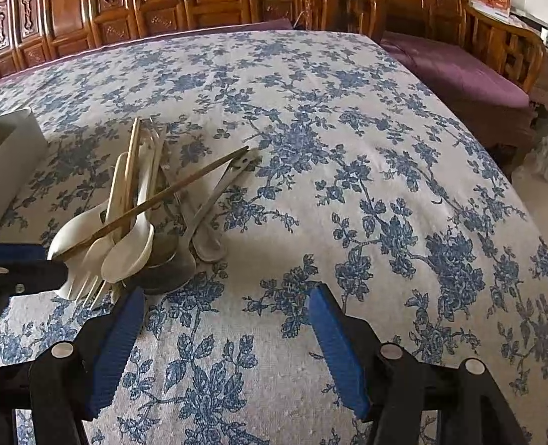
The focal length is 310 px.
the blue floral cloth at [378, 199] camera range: 23.2 cm.
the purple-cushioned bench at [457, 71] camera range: 71.7 cm.
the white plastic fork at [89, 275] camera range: 16.3 cm.
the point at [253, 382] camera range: 14.2 cm.
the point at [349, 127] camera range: 30.0 cm.
